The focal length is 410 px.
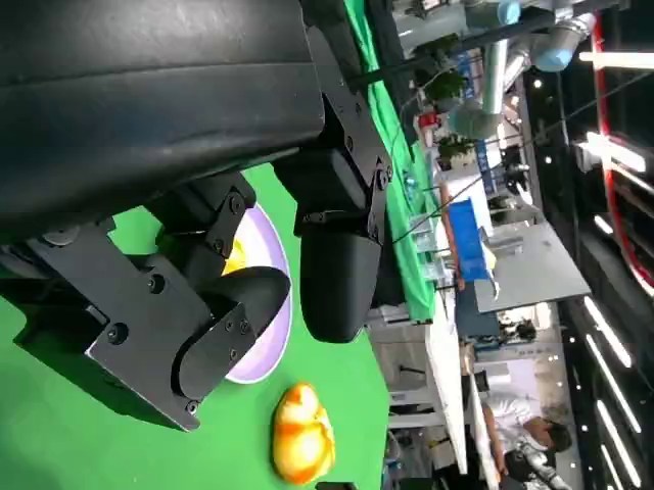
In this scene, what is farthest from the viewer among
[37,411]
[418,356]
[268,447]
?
[418,356]

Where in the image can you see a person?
(530, 440)

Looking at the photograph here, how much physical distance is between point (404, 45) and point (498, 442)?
2379mm

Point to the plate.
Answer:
[272,342]

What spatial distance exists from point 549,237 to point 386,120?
3.237 feet

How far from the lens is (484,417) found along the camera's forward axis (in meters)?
2.54

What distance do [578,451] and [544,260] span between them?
4538 millimetres

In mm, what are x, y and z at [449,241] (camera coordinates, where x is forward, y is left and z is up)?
(1136, -328, 14)

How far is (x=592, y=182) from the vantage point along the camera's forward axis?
207.40 inches

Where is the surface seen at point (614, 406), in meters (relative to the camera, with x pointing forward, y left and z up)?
(4.540, -3.220, -1.841)

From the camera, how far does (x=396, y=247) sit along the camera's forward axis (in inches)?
41.51

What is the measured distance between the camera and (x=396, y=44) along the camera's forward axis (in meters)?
1.30

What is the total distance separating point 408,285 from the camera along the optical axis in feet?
3.58

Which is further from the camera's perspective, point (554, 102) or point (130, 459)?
point (554, 102)

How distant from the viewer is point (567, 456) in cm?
475.6

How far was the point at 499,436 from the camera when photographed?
2537 millimetres

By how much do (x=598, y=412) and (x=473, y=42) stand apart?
530.9cm

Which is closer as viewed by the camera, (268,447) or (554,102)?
(268,447)

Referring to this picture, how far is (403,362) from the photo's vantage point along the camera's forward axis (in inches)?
130.75
